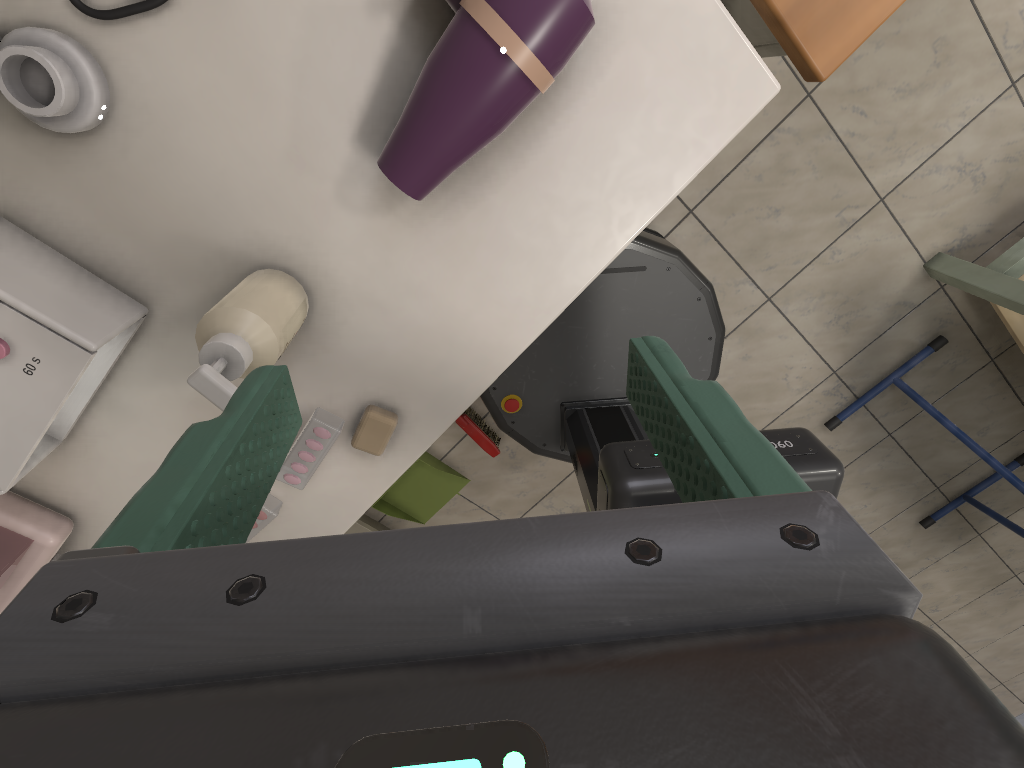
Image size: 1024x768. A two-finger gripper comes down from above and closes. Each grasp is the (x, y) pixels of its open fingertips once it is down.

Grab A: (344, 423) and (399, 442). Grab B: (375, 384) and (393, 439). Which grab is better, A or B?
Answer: A

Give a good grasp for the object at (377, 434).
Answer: [[349, 416], [400, 435]]

